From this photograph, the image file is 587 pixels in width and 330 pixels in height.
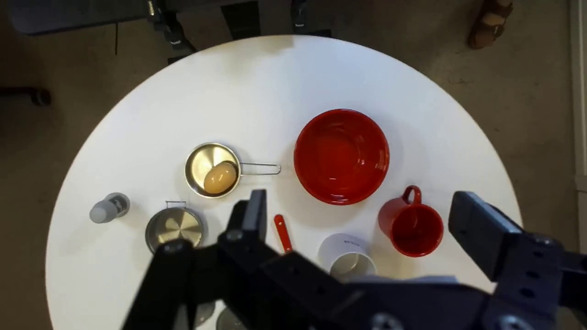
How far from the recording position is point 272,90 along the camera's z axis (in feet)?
2.002

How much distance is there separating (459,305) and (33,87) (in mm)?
1709

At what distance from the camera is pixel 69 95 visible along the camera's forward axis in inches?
53.49

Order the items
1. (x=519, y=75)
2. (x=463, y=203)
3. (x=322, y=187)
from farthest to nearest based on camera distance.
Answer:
(x=519, y=75)
(x=322, y=187)
(x=463, y=203)

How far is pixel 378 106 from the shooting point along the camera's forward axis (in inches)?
23.91

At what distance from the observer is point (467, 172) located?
609mm

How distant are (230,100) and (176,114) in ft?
0.329

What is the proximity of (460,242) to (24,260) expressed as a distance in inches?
70.04

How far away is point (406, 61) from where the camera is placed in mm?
1316

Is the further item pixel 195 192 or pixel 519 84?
pixel 519 84

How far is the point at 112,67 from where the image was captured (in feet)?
4.428

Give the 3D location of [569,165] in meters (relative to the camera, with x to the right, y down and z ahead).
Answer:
(1.119, -0.004, 1.371)

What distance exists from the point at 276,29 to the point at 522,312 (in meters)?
1.263

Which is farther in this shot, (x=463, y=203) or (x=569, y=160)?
(x=569, y=160)

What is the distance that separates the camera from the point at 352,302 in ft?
0.261

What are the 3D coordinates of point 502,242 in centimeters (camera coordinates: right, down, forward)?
(7.7, 2.8, 12.5)

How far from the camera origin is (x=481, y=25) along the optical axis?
1227mm
